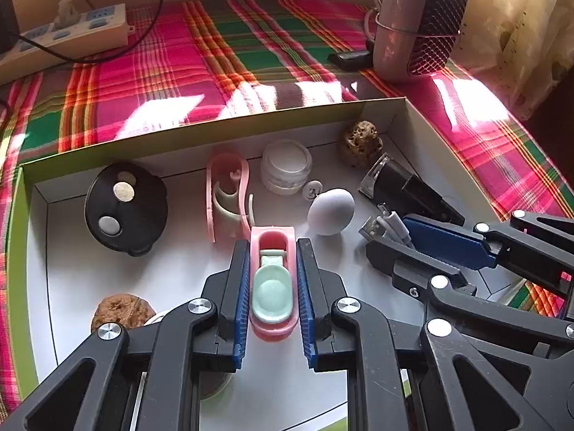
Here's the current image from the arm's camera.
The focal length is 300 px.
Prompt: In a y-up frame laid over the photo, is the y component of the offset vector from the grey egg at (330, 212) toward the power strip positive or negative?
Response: positive

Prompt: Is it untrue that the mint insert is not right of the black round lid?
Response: yes

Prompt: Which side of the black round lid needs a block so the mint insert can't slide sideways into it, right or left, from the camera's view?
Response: right

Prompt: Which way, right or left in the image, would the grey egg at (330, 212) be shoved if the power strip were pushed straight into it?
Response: right

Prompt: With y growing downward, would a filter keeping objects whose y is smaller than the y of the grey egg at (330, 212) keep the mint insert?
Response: no

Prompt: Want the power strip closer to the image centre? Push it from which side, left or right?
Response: left

